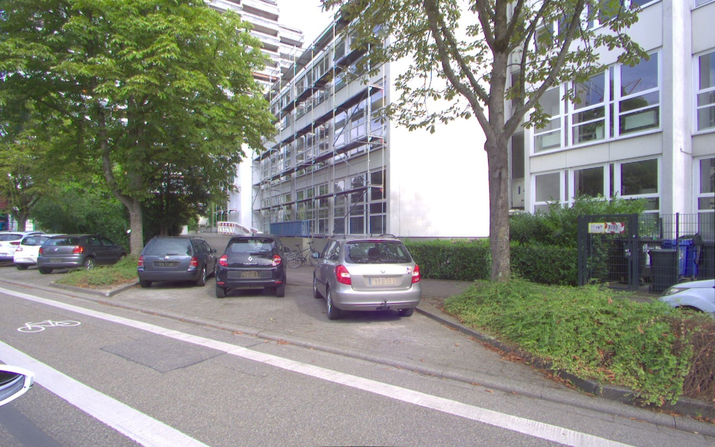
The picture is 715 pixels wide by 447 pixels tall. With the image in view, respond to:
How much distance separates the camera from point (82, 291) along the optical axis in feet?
30.9

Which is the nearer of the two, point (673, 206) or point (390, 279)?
point (390, 279)

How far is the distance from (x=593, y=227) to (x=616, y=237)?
2407 mm

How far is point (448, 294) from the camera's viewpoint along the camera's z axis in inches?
365

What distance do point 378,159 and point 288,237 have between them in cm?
1064

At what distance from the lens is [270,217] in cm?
2950

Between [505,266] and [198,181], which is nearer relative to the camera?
[505,266]

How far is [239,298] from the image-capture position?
8914 millimetres

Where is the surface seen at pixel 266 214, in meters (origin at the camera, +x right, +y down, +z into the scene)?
(-7.83, -1.32, 31.17)

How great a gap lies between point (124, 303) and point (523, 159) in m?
21.0

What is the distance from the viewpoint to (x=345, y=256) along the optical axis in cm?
637

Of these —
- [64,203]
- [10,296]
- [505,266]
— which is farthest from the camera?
[64,203]

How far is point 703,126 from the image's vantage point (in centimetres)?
1402

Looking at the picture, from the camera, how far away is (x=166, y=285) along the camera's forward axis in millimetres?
10855

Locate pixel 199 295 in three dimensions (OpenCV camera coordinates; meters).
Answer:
(-4.01, 1.58, 9.24)

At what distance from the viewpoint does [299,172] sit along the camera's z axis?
24.9 meters

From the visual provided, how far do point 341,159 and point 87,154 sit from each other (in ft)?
38.6

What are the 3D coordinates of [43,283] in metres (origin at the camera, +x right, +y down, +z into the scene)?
(-9.50, 1.53, 11.02)

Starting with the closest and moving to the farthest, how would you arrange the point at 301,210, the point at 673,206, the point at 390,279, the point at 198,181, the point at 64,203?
the point at 390,279 → the point at 673,206 → the point at 198,181 → the point at 301,210 → the point at 64,203

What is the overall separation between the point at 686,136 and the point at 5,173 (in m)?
32.2

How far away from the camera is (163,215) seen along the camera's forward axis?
20358 millimetres

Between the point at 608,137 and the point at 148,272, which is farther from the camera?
the point at 608,137

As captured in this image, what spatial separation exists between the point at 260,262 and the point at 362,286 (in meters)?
3.68
